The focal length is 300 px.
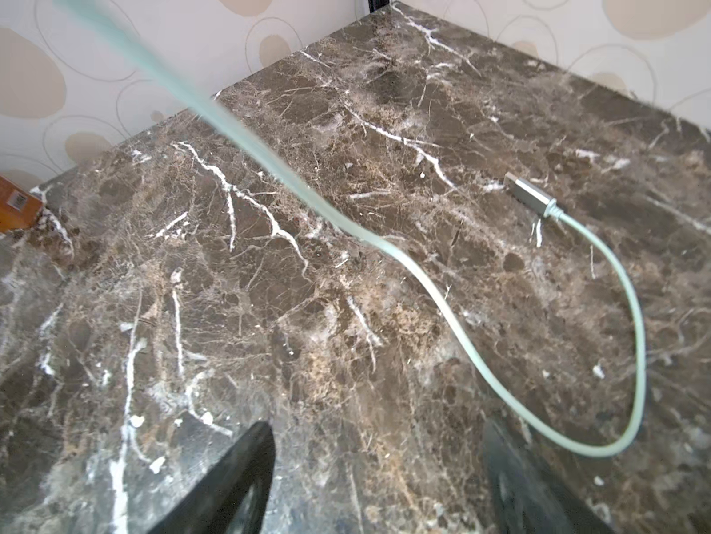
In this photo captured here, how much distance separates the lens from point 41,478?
23.5cm

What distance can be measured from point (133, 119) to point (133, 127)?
0.013m

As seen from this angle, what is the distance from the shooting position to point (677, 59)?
24.5 cm

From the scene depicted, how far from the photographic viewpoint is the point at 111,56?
45.5 centimetres

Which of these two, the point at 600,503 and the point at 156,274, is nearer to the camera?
the point at 600,503

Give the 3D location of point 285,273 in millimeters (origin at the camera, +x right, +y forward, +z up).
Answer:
(-61, 274, -6)

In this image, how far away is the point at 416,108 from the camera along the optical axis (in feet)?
1.152

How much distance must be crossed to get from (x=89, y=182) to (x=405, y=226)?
0.434 m

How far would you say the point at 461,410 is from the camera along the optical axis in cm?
18.6

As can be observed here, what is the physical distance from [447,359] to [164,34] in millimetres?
577

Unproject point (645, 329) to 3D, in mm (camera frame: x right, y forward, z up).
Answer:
(191, 181, -38)

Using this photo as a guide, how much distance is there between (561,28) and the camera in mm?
315

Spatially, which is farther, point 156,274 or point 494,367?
point 156,274

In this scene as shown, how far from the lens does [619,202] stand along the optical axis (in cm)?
22.9

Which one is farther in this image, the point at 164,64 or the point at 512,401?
the point at 164,64

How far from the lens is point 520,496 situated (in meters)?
0.069

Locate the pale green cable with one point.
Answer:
(640, 341)

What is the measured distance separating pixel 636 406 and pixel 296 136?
15.43 inches
